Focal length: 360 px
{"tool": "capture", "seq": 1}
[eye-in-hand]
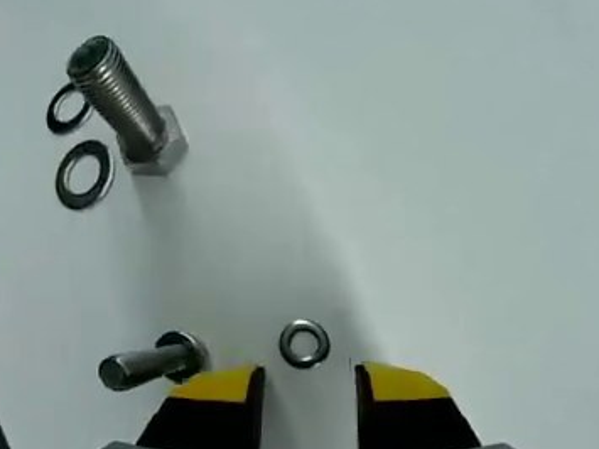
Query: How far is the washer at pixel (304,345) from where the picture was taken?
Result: Close to 133 mm.
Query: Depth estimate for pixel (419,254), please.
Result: Approximately 142 mm.
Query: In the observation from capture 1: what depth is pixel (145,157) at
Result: I'd say 140 mm.
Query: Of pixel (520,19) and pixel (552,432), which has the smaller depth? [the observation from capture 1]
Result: That would be pixel (552,432).
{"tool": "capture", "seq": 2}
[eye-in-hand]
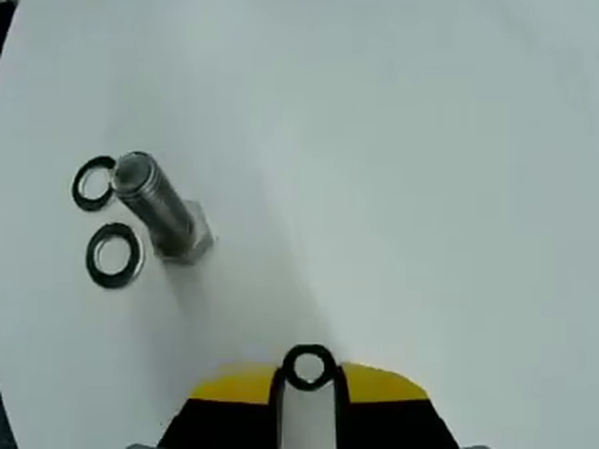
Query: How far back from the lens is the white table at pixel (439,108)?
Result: I'd estimate 212 mm.
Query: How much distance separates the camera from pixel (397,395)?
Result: The camera is 83 mm from pixel (397,395).
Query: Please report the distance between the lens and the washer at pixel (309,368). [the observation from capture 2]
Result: Its depth is about 157 mm.
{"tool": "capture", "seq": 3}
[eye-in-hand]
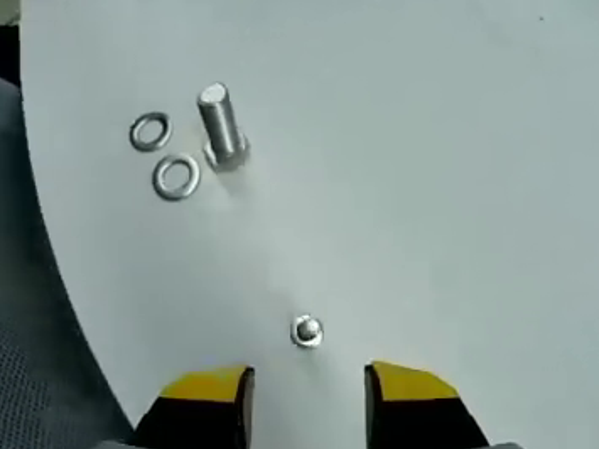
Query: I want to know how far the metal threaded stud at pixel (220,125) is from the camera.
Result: Its depth is about 204 mm.
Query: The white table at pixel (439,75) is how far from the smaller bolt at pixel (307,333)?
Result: I get 247 mm.
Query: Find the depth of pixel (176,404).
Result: It's about 83 mm away.
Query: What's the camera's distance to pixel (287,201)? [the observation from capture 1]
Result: 148 mm or so.
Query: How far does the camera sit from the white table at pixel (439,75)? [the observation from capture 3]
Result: Roughly 287 mm from the viewpoint.
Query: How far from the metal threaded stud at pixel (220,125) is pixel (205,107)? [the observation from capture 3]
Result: Best guess: 19 mm.
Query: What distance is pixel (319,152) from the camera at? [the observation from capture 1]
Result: About 153 mm from the camera.
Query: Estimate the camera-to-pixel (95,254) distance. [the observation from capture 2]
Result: It's about 173 mm away.
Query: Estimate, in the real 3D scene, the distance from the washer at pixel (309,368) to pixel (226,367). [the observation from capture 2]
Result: 39 mm
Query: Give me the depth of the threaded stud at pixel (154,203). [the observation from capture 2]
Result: The camera is 124 mm from the threaded stud at pixel (154,203).
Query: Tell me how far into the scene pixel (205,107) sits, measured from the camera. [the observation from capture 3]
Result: It's roughly 187 mm from the lens.
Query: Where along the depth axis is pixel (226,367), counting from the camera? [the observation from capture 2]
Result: Looks like 157 mm.
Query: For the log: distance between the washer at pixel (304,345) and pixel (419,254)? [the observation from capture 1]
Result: approx 59 mm
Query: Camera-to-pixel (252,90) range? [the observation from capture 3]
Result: 272 mm or so.
